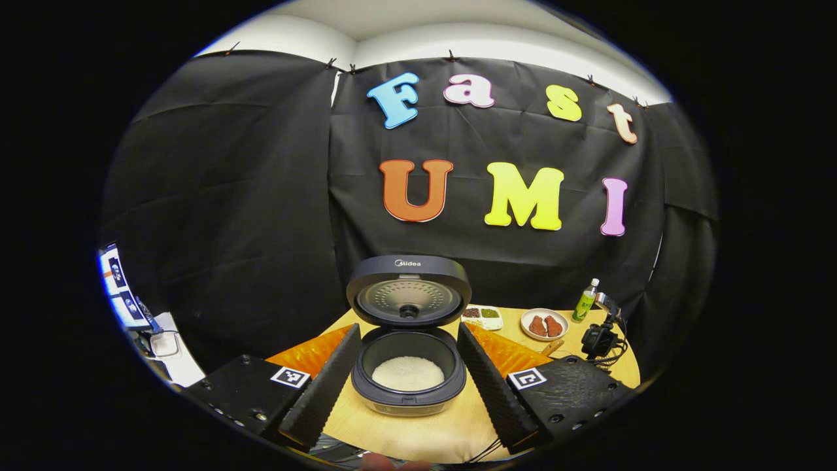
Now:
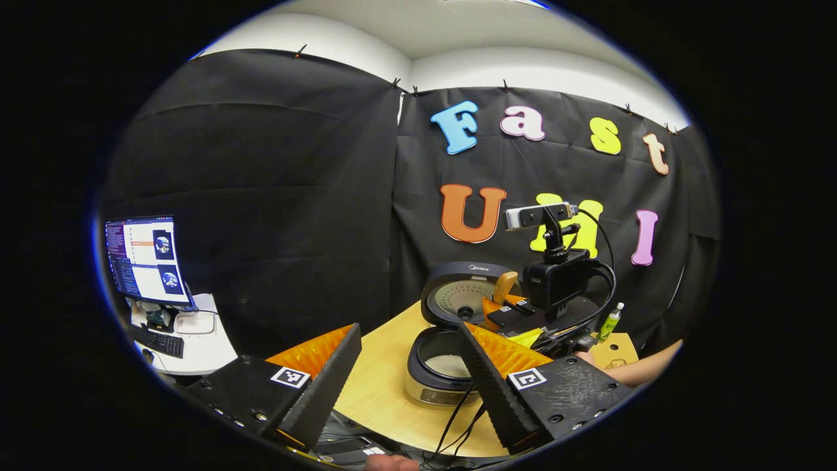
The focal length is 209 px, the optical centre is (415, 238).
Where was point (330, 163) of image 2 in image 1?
[257, 153]
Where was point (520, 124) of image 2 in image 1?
[466, 92]
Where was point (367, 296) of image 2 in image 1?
[319, 291]
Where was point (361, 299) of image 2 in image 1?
[313, 295]
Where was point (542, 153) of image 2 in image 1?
[492, 120]
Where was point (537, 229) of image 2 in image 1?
[490, 201]
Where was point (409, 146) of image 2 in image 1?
[344, 125]
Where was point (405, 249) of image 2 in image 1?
[349, 236]
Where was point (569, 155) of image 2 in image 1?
[522, 122]
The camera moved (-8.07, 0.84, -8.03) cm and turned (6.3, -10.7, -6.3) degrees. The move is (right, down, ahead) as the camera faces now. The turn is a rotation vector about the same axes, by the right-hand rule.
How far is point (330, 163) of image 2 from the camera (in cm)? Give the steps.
Match in image 1: (257, 153)
Lens distortion: too large to triangulate
Estimated depth ≈ 74.3 cm
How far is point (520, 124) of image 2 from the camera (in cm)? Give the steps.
Match in image 1: (466, 92)
Lens distortion: too large to triangulate
Estimated depth ≈ 77.1 cm
